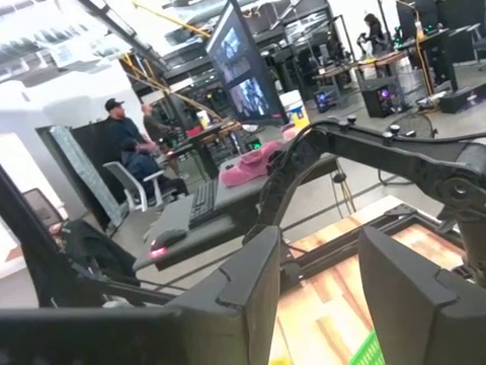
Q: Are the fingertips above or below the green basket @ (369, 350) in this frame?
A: above
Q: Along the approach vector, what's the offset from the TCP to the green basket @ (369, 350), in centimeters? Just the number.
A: 26.5
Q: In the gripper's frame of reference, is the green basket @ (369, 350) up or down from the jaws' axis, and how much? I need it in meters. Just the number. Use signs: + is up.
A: -0.339
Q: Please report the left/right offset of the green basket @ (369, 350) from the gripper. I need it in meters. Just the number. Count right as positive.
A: 0.103
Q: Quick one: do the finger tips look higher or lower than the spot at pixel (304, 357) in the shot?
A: higher
